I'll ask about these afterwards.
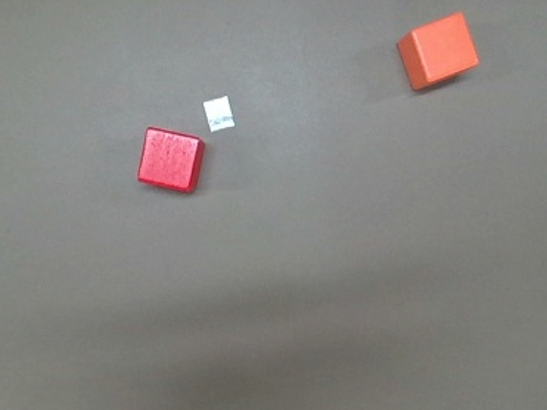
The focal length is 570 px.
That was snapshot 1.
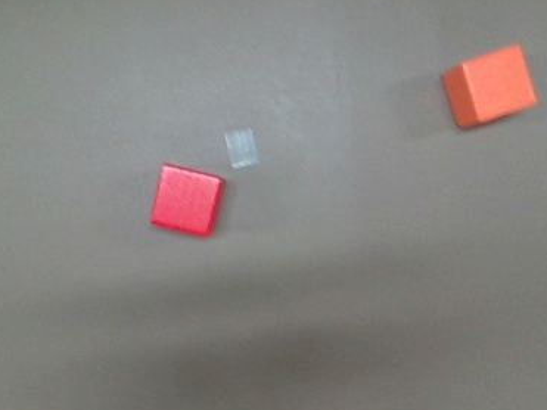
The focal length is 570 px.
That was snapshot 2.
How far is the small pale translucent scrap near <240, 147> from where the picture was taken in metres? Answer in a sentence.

The photo places the small pale translucent scrap near <240, 147> at a depth of 0.499 m.

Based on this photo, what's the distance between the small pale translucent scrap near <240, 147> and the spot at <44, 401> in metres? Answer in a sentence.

Taking depth into account, the small pale translucent scrap near <240, 147> and the spot at <44, 401> are 0.288 m apart.

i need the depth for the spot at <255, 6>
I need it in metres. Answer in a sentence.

From where the picture was taken, the spot at <255, 6> is about 0.495 m away.

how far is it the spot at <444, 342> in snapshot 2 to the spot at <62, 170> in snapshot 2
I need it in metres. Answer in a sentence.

From the spot at <444, 342> in snapshot 2 to the spot at <62, 170> in snapshot 2 it is 0.372 m.

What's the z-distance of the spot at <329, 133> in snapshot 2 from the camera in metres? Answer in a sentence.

The distance from the camera to the spot at <329, 133> in snapshot 2 comes out to 0.503 m.

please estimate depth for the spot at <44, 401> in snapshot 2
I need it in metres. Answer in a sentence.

The camera sees the spot at <44, 401> in snapshot 2 at a depth of 0.498 m.

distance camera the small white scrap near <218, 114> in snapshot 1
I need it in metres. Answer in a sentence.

Seen from the camera, the small white scrap near <218, 114> in snapshot 1 lies at a depth of 0.556 m.

